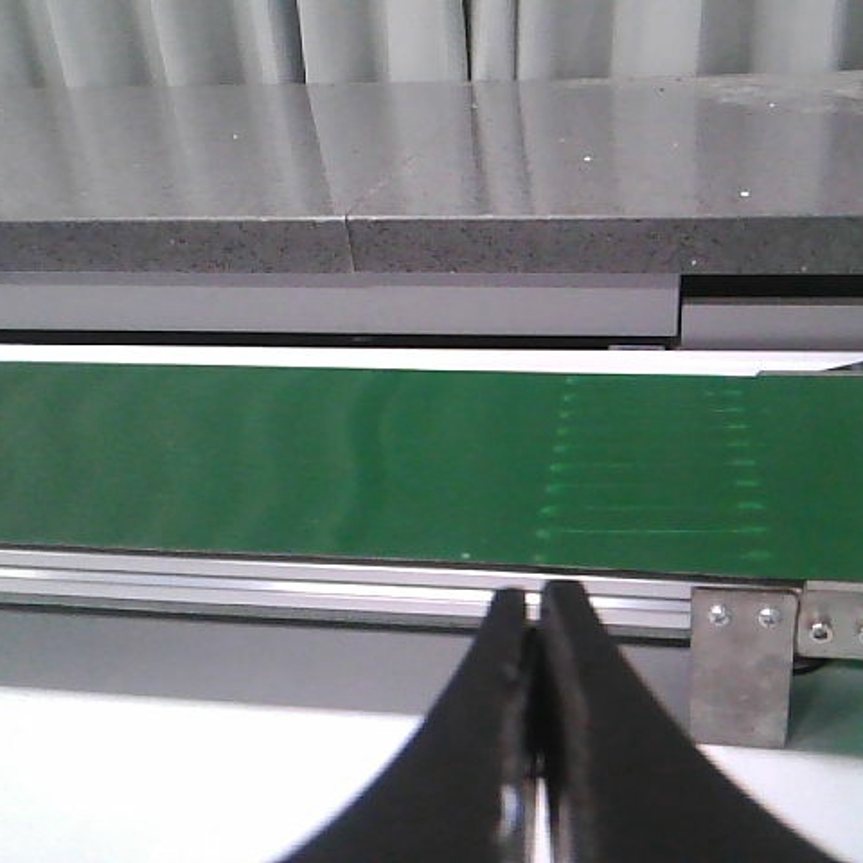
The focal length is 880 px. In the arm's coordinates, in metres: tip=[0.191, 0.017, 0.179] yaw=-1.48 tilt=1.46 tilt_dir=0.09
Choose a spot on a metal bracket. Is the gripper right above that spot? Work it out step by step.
Metal bracket: at (752, 662)
Spot straight below the gripper: below the image
Gap right in the image ≈ 0.063 m
Gap up in the image ≈ 0.140 m
Image right, in the arm's axes = (cos(yaw), sin(yaw)) = (cos(-1.48), sin(-1.48)) = (0.091, -0.996)
Image up, in the arm's axes = (-sin(yaw), cos(yaw)) = (0.996, 0.091)
Move = gap right * image right + gap up * image up = 0.063 * (0.091, -0.996) + 0.140 * (0.996, 0.091) = (0.145, -0.050) m
Target = tip + move = (0.191, 0.017) + (0.145, -0.050) = (0.336, -0.033) m
Length of the move = sqrt(0.145^2 + (-0.050)^2) = 0.153 m
Lined up (within 0.02 m)? 0.153 >= 0.02, so no
